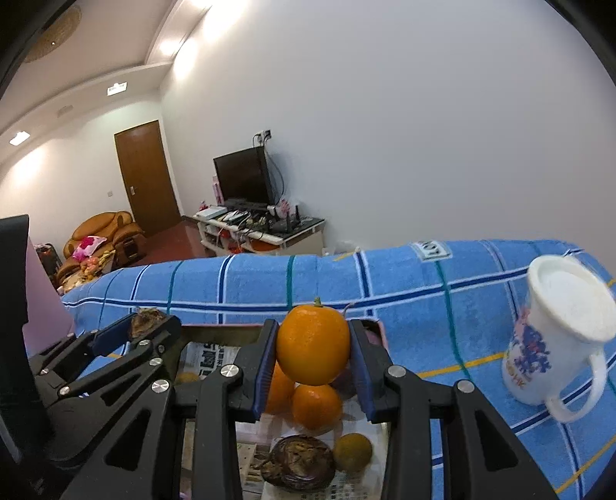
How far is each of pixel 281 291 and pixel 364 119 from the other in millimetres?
1147

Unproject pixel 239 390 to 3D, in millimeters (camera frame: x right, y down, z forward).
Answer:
(-24, 43, 70)

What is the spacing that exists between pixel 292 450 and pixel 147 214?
4.553 meters

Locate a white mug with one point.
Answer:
(554,339)

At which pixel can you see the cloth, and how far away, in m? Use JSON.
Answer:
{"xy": [424, 292], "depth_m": 0.203}

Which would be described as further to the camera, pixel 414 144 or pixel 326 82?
pixel 326 82

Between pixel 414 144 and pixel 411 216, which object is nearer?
pixel 414 144

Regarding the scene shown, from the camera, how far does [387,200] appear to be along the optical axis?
116.9cm

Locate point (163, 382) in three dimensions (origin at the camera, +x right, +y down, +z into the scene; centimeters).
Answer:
(-5.2, 4.1, 6.4)

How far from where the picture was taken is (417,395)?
0.061m

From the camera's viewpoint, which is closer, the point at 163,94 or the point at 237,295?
the point at 237,295

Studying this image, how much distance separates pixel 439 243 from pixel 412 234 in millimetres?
1009

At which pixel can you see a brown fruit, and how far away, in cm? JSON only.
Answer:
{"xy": [352, 452], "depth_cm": 10.8}

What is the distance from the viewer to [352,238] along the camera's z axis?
1.451 m

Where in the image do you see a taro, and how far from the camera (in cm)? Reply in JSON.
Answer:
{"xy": [302, 462], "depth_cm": 10.2}

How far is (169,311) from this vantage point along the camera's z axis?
24.9 cm

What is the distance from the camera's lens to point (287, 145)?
147.1 centimetres

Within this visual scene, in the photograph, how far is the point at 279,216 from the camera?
60.00 inches

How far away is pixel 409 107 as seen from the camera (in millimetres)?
840

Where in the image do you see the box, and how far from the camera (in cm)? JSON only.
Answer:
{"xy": [216, 331], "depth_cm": 20.2}

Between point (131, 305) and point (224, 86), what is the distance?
224.3 centimetres

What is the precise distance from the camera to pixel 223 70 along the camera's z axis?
4.944ft
